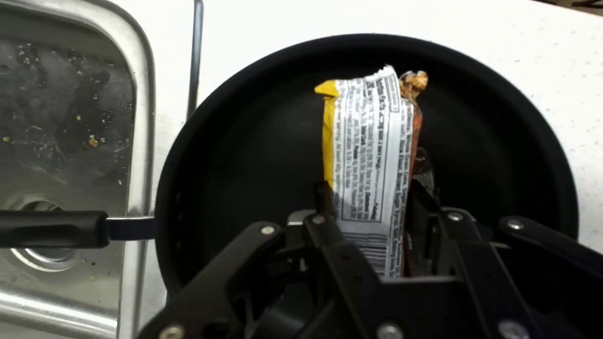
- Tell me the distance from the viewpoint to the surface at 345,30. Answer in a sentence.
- It's about 25.0 cm away.
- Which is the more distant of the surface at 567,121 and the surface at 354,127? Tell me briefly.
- The surface at 567,121, by depth.
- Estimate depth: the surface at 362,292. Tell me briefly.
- Maybe 8.1 cm.
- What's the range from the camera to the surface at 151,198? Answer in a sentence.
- It's roughly 29.5 cm from the lens.
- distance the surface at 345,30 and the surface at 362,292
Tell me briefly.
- Roughly 21.3 cm.
